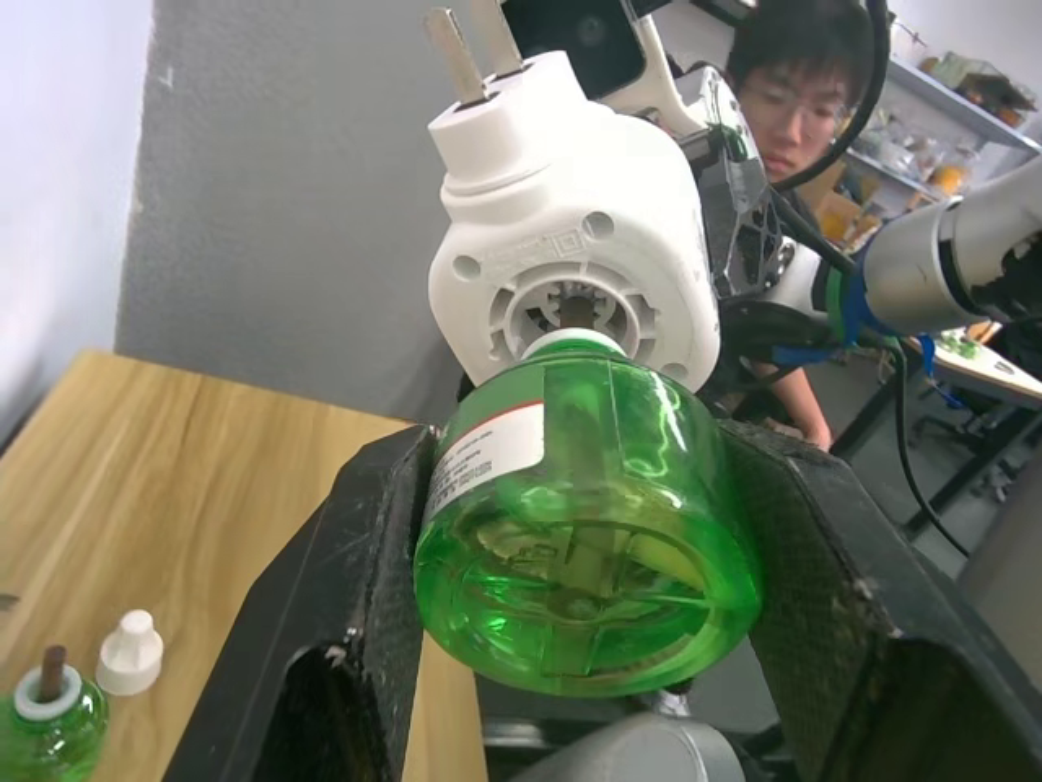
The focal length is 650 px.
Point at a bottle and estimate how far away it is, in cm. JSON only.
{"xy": [578, 504], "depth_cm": 6.9}
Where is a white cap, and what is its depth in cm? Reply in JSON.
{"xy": [131, 650], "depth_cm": 27.7}
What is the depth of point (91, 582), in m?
0.325
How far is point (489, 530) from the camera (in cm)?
7.3
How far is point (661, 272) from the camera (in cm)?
11.0
